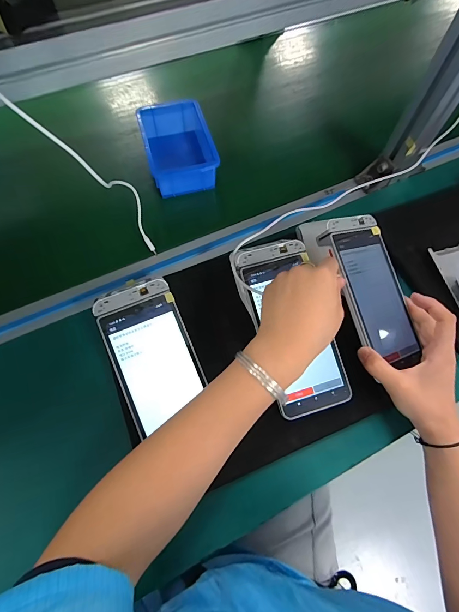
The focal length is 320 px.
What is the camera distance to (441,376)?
31.3 cm

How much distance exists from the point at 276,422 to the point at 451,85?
42.6 centimetres

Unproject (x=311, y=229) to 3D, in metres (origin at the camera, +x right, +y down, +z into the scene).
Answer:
(0.099, -0.091, 0.386)

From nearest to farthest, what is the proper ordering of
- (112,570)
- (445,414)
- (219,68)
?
(112,570)
(445,414)
(219,68)

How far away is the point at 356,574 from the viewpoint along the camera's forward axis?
912 millimetres

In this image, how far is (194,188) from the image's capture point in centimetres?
48.0

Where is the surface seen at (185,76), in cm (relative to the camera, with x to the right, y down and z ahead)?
(-9.3, -48.3, 67.6)

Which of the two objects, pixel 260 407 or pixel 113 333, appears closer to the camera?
pixel 260 407

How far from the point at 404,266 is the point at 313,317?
235mm

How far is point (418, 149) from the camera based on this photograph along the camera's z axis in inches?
17.67

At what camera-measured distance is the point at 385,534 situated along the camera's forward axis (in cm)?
93.4

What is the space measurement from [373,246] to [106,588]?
39.0 centimetres

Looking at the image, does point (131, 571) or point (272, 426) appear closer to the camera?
point (131, 571)

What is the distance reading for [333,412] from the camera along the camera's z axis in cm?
35.2

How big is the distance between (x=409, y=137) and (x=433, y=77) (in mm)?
70

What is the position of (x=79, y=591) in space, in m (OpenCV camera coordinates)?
(-0.089, 0.169, 0.191)

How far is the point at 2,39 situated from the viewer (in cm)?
27.3

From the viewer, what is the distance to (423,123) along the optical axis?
411 mm

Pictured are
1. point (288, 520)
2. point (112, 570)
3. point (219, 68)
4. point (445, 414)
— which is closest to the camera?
point (112, 570)

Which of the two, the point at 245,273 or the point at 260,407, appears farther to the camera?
the point at 245,273

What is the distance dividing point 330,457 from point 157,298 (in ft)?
0.828

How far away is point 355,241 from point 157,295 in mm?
230

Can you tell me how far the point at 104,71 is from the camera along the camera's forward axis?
52.0cm
